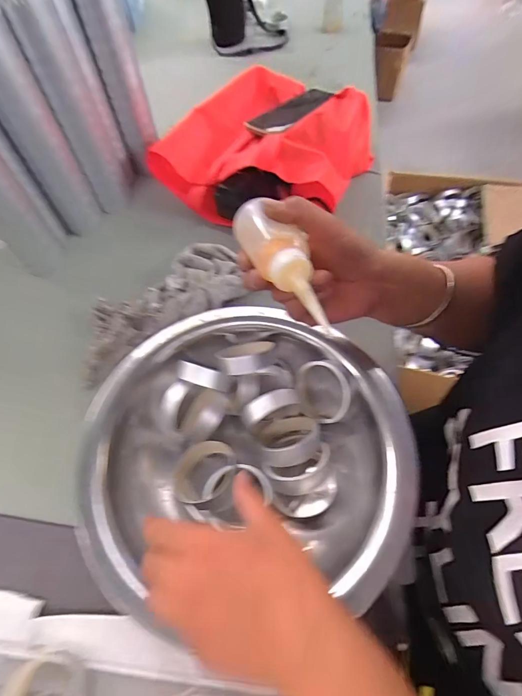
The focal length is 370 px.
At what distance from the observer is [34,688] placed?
0.309 m

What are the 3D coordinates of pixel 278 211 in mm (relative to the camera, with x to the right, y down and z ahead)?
(13, -107, 283)

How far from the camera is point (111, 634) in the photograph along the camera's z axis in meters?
0.325

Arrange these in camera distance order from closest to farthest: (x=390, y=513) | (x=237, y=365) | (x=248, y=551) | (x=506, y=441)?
(x=248, y=551), (x=506, y=441), (x=390, y=513), (x=237, y=365)

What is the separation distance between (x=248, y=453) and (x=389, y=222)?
0.800 meters

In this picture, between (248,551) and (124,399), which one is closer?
(248,551)

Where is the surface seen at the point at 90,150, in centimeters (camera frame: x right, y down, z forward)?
(-27.0, -31.3, 55.5)

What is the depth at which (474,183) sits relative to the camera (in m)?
0.958

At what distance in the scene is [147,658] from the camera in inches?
12.48

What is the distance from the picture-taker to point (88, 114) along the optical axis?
52.9cm

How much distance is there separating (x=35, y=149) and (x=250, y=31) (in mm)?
716

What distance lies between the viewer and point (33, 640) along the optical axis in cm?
32.4

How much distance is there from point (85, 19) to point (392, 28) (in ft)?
4.034

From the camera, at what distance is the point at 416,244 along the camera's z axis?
3.193 feet

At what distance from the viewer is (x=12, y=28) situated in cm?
39.8

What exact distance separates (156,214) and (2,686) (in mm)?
603

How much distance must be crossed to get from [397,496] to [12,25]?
650mm

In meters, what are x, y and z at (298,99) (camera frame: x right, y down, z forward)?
(0.060, -0.407, 0.586)

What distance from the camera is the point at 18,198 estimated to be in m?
0.483

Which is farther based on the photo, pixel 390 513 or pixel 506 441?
pixel 390 513

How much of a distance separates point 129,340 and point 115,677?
34.0cm

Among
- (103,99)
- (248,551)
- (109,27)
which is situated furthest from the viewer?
(103,99)

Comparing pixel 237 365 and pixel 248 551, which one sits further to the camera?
pixel 237 365
